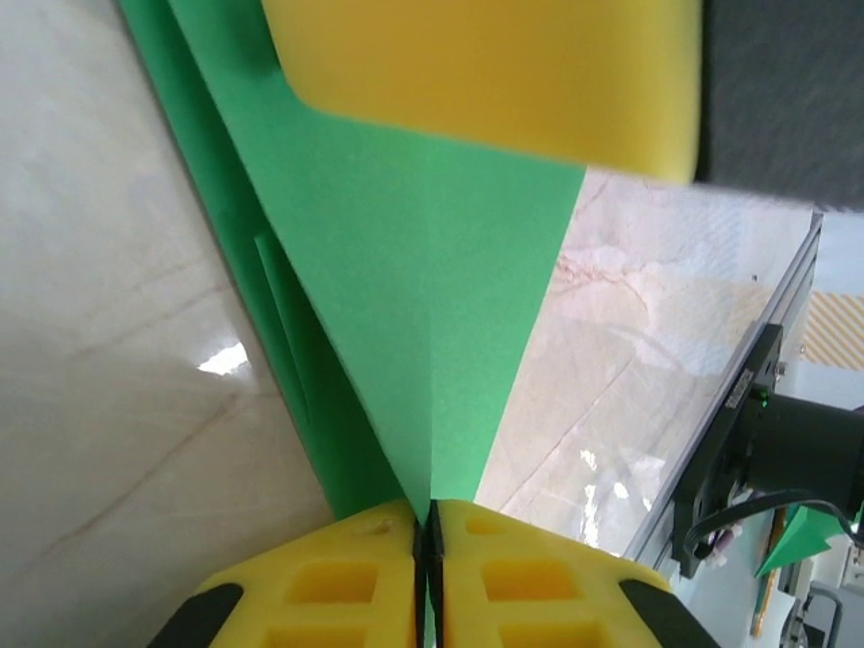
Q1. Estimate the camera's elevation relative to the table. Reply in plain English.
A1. The camera is at 6 cm.

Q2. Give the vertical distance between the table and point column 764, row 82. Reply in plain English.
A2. It's 5 cm up.

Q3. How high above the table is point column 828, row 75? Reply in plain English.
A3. It's 6 cm up.

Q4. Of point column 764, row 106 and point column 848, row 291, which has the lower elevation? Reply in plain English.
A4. Point column 848, row 291 is lower.

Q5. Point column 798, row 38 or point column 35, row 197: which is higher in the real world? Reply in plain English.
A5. Point column 798, row 38 is higher.

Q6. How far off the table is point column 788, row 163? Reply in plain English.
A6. It's 6 cm up.

